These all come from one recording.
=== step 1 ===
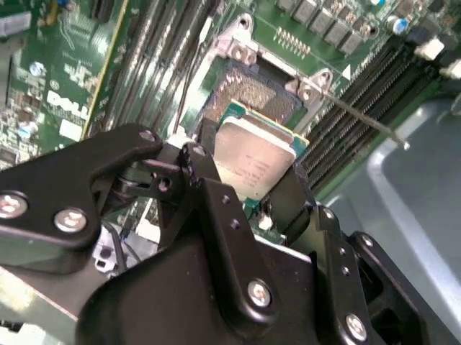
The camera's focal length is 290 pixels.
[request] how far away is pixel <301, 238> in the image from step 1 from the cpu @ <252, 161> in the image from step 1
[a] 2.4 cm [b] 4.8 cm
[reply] b
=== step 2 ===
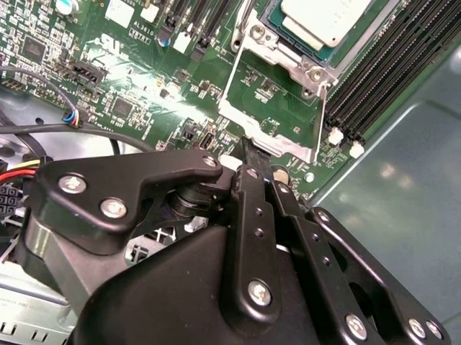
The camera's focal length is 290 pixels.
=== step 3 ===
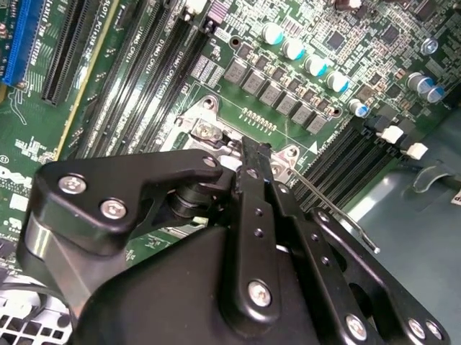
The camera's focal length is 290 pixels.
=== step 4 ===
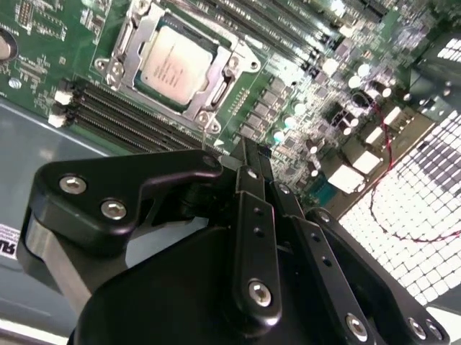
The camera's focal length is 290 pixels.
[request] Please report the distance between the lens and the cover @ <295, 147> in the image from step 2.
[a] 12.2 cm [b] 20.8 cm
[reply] b
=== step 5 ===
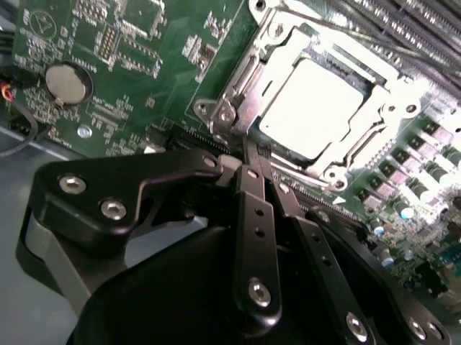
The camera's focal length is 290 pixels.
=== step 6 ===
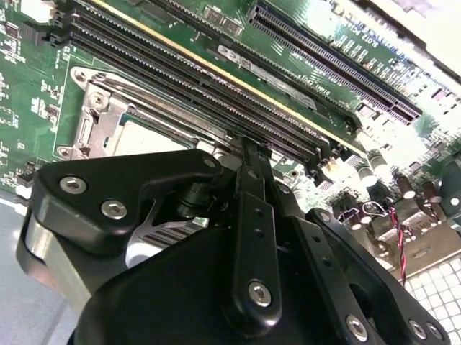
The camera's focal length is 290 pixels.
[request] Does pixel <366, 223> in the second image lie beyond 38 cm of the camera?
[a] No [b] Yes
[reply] a
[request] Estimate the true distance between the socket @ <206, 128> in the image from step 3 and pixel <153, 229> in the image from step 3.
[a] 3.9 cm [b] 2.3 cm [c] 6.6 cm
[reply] c
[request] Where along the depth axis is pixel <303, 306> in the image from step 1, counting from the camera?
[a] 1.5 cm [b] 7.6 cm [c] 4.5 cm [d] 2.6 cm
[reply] b
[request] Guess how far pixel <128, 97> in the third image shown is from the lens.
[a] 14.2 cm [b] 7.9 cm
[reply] a
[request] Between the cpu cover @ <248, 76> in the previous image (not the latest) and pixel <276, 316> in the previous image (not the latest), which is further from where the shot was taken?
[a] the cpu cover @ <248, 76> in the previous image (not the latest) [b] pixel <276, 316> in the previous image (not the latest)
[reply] a
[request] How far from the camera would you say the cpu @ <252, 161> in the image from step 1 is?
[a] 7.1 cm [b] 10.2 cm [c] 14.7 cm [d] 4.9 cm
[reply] c
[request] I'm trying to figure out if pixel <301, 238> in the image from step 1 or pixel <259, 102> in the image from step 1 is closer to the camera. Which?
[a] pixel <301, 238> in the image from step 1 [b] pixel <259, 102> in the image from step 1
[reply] a
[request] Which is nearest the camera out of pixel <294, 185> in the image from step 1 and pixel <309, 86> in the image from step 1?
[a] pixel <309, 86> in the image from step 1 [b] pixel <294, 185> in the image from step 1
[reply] b
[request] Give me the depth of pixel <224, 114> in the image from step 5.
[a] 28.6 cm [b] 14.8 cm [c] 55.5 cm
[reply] b
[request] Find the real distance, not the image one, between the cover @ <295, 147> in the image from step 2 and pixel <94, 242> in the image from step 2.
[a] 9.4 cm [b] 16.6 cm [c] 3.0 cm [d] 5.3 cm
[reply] b
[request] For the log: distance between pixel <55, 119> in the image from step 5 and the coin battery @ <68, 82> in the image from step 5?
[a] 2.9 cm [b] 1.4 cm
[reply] a
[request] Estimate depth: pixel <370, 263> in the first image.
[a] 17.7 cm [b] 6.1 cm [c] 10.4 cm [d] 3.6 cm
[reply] c
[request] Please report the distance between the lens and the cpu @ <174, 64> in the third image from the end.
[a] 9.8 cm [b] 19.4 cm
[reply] b
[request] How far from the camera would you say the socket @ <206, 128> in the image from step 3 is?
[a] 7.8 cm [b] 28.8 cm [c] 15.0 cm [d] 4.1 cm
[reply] c
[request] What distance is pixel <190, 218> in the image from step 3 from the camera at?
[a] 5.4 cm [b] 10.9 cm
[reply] b
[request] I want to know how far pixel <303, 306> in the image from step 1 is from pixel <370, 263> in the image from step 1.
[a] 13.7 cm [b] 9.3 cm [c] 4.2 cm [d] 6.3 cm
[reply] c
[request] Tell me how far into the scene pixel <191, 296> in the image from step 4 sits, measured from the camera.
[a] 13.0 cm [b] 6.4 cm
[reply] b
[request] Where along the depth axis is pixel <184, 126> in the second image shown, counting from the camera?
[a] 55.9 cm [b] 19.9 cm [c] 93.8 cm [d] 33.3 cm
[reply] b
